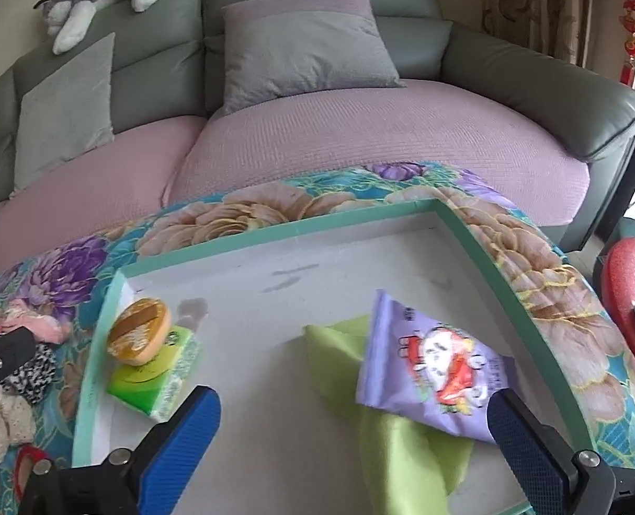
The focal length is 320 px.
Q1. Find the distance between pixel (456,58) and the camera. In inches, please.
A1. Around 31.1 inches.

Q2. Tell which is farther away: pixel (270,451) or pixel (288,266).
A2. Pixel (288,266).

Q3. So how far away from us is pixel (190,142) in this picture? In inches, please.
A3. Around 27.1 inches.

Q4. Depth-wise, which is further back, pixel (306,474) or pixel (215,113)?
A4. Pixel (215,113).

Q5. Range to pixel (459,497)? In inches, please.
A5. Around 4.6 inches.

Q6. Could you work out the distance between pixel (190,142) and pixel (456,58)? In inches, please.
A6. Around 31.4 inches.

